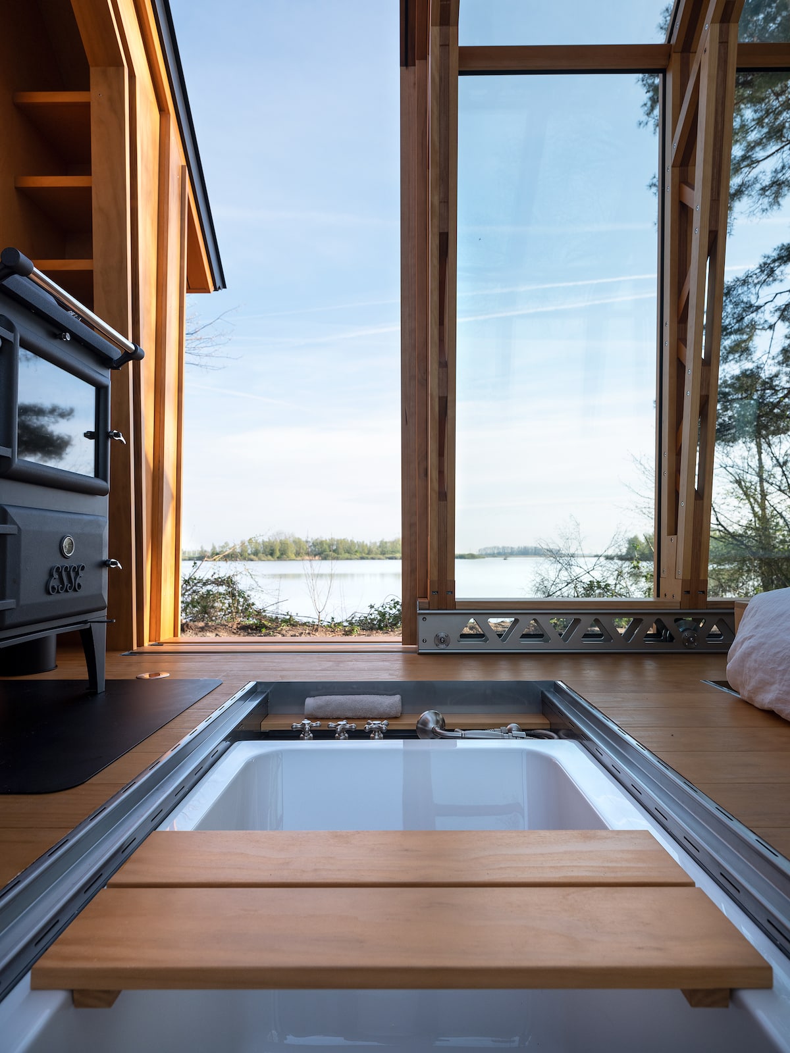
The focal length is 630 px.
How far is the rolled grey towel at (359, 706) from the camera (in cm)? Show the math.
Endpoints: (304, 706), (402, 706)
Real span ≈ 24.1 cm
Span in pixels = 402 − 304 = 98 px
Depth = focal length × real span ÷ span in pixels = 630 × 24.1 ÷ 98 = 154.9 cm
